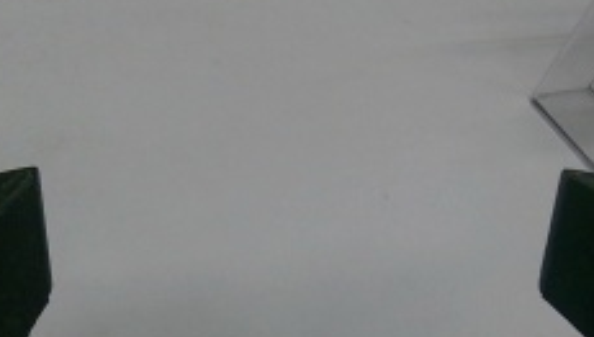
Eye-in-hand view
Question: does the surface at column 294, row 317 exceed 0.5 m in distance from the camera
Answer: Nope.

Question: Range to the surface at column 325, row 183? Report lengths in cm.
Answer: Roughly 24 cm from the viewpoint.

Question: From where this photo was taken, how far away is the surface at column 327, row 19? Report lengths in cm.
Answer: Roughly 32 cm from the viewpoint.

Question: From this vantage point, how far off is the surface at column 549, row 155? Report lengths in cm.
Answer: The camera is 28 cm from the surface at column 549, row 155.

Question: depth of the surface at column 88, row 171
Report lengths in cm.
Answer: Its depth is about 21 cm.

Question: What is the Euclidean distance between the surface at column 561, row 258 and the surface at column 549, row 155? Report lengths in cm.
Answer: Estimated: 19 cm.

